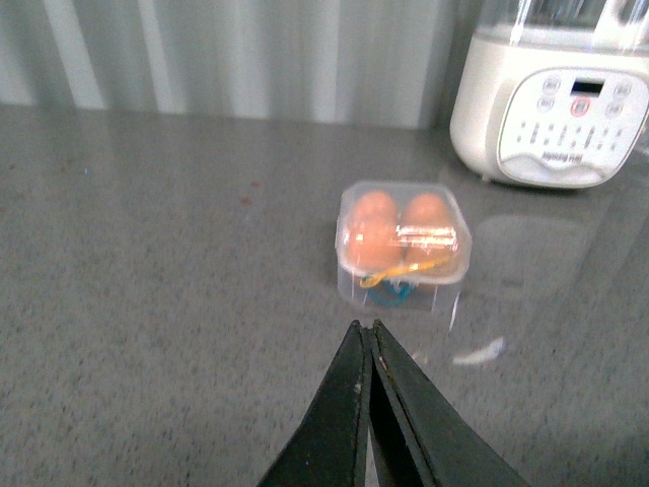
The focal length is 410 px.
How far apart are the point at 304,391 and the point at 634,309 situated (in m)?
0.282

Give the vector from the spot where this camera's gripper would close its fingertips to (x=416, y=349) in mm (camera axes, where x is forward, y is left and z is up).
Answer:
(179, -55, -48)

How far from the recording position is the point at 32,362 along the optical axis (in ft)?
0.832

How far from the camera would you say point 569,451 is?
0.220 m

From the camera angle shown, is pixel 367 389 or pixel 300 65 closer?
pixel 367 389

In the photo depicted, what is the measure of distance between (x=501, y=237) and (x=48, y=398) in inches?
16.06

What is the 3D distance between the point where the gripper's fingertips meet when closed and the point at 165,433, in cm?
16.8

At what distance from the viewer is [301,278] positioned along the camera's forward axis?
1.127 feet

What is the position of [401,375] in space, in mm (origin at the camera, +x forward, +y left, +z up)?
(78, -15, -24)

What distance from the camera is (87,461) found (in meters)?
0.203

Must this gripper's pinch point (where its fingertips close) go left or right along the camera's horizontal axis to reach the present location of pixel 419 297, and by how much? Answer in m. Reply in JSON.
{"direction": "right", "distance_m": 0.064}

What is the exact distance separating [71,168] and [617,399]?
61.0cm

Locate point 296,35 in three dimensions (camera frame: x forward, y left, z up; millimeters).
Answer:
(672, 45, 358)

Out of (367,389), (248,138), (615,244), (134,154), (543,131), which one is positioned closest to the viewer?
(367,389)

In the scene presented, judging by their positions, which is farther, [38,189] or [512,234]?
[38,189]

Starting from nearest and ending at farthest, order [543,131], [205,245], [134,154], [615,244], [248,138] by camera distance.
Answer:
[205,245], [615,244], [543,131], [134,154], [248,138]

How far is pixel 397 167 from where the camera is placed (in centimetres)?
58.1

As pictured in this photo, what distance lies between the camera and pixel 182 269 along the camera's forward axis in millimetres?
346

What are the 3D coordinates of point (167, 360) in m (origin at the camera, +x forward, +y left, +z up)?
(0.260, 0.100, -0.071)

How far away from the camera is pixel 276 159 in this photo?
0.585 meters

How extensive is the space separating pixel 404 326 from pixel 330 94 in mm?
536

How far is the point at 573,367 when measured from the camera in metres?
0.272

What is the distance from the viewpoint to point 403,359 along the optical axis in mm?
83

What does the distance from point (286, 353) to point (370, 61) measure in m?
0.578

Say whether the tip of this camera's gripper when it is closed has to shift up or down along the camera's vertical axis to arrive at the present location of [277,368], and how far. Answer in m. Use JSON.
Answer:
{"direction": "down", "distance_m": 0.055}

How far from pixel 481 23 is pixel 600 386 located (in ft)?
1.571

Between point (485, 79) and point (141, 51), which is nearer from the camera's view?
point (485, 79)
